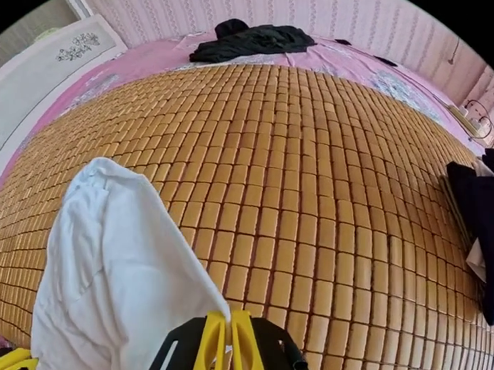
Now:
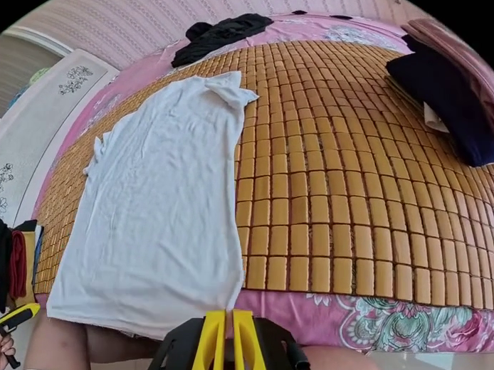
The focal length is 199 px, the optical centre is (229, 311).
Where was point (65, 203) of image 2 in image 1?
[21, 211]
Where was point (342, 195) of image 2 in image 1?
[376, 361]
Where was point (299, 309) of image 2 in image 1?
out of view
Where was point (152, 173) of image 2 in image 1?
[140, 233]
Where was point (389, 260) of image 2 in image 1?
out of view
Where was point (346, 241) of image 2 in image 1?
out of view
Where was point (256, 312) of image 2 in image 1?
out of view
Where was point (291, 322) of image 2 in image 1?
out of view
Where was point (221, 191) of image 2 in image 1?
hidden
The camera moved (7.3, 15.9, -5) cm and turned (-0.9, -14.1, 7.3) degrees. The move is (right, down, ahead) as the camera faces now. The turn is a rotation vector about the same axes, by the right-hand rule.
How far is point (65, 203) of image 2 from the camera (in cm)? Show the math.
Same point in image 1: (21, 211)
Lens distortion: too large to triangulate
Depth by eye ≈ 45.8 cm
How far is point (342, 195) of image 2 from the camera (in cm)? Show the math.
Same point in image 1: (376, 361)
Lens distortion: too large to triangulate
Depth by eye ≈ 18.1 cm
